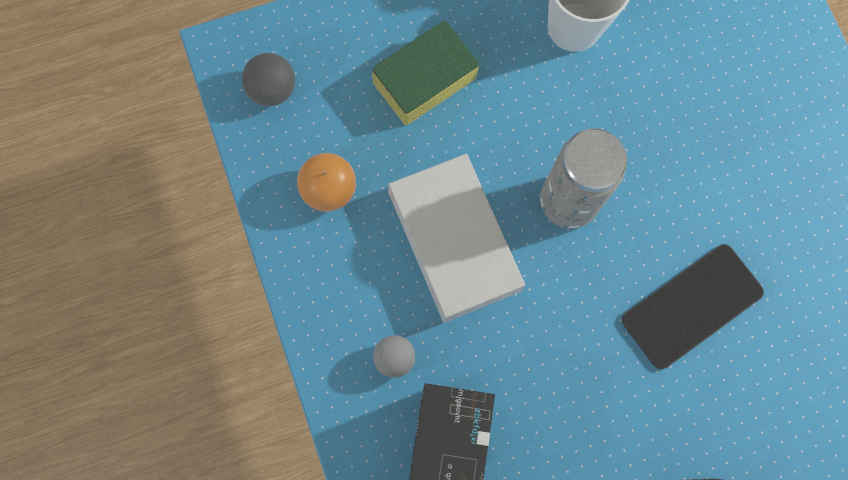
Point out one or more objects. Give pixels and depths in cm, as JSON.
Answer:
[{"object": "ball", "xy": [268, 79], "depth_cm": 106.3}, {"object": "sponge", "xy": [425, 72], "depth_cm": 108.6}]

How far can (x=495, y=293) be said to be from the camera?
1036mm

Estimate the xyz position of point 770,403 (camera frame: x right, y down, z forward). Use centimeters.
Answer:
(36.0, 17.0, 105.4)

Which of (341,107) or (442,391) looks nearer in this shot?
(442,391)

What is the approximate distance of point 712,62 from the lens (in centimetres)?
114.3

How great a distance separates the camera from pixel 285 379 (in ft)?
6.471

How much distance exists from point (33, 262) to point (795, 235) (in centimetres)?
148.9

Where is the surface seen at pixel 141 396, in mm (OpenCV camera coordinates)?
(-544, 301, 1956)

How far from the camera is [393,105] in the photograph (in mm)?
1101

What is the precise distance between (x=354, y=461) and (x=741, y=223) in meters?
0.485

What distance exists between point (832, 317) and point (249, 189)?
0.636 metres

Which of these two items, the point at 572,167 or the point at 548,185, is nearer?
the point at 572,167

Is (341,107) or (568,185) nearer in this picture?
(568,185)

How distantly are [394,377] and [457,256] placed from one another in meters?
0.139

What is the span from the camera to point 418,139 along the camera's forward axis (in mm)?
1110

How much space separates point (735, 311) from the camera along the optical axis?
42.03 inches

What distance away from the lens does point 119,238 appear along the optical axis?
202.9 cm

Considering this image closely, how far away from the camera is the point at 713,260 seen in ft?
3.543
